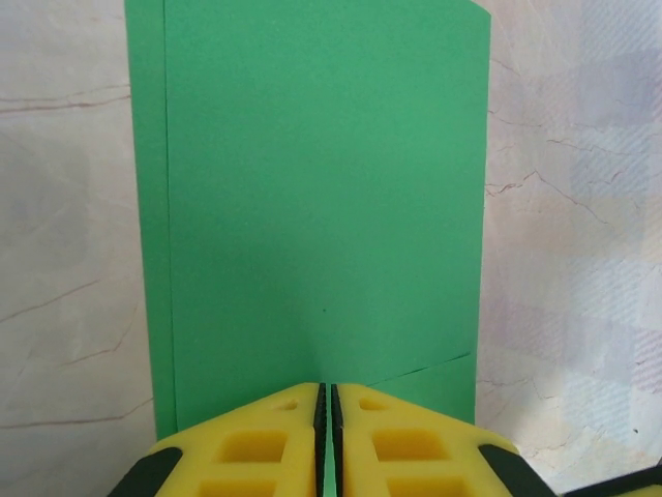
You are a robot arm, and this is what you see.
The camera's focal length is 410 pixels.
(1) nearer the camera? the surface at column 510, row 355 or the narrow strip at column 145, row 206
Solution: narrow strip at column 145, row 206
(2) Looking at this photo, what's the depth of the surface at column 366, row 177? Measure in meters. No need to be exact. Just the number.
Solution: 0.10
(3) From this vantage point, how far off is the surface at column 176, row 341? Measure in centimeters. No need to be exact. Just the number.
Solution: 7
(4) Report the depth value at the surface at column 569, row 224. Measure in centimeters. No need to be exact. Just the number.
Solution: 18
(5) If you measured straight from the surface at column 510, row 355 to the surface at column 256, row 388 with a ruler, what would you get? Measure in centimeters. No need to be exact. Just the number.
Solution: 11
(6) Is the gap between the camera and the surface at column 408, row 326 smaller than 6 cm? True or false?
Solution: false
